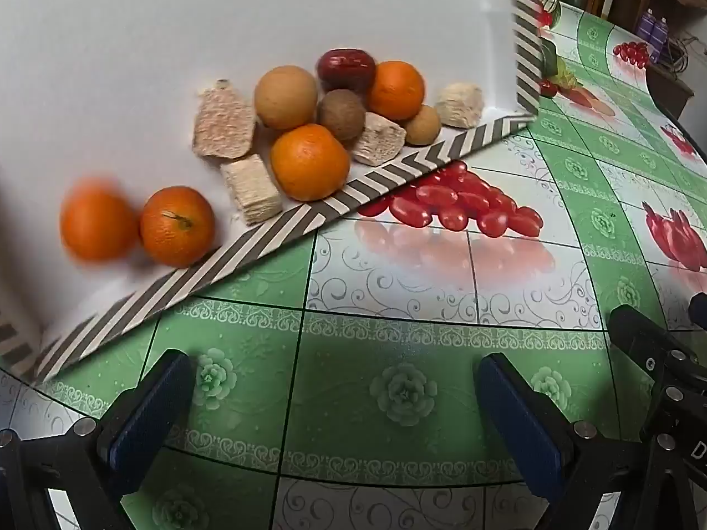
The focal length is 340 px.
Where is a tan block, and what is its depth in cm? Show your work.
Location: (250, 188)
Edge pixels: (240, 159), (268, 219)
Apparent span = √((268 - 240)² + (219 - 159)²) = 66 px
Actual span ≈ 2.6 cm
Depth = focal length · actual span / apparent span = 340 · 2.6 / 66 = 13.4 cm
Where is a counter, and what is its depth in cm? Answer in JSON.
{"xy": [394, 300], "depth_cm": 12.9}
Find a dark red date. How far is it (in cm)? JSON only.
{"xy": [346, 70], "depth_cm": 13.1}
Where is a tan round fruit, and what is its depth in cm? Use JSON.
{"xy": [285, 96], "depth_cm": 11.7}
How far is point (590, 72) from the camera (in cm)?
32.9
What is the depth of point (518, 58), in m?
0.174
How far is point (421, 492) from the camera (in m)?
0.088
